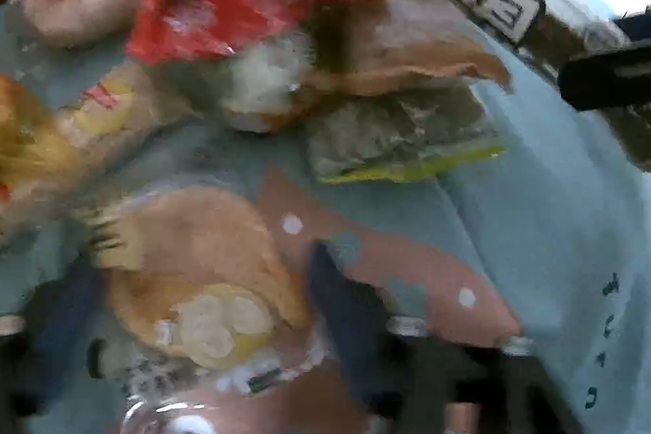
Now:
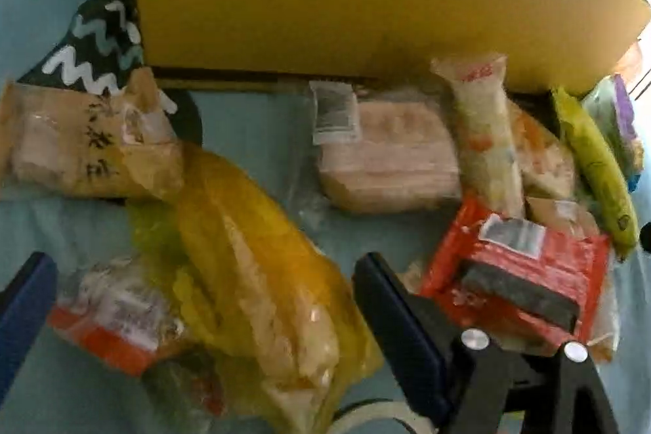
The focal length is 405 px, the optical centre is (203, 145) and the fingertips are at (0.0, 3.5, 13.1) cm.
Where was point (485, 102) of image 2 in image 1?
out of view
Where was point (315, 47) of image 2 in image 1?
out of view
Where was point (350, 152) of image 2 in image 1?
out of view
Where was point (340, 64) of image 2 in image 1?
out of view
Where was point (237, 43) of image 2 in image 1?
out of view
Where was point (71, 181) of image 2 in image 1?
out of view
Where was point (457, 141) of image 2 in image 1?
out of view
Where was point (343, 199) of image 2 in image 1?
[40, 35]
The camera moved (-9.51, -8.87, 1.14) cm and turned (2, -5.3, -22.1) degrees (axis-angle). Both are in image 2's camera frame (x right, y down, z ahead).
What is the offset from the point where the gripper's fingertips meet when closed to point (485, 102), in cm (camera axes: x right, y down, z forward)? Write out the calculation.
Match in image 1: out of view, so can't triangulate
Depth ≈ 15.7 cm
Right of the camera ≈ 13.4 cm
Down from the camera ≈ -2.1 cm
Offset = (right, down, depth) − fingertips = (13.4, -2.1, 15.7) − (0.0, 3.5, 13.1) = (13.4, -5.6, 2.6) cm
Between the fingers? no
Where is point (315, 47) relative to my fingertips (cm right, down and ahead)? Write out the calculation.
Match in image 1: out of view, so can't triangulate
Depth ≈ 18.5 cm
Right of the camera ≈ 5.4 cm
Down from the camera ≈ -4.7 cm
Offset = (right, down, depth) − fingertips = (5.4, -4.7, 18.5) − (0.0, 3.5, 13.1) = (5.4, -8.2, 5.4) cm
Between the fingers? no
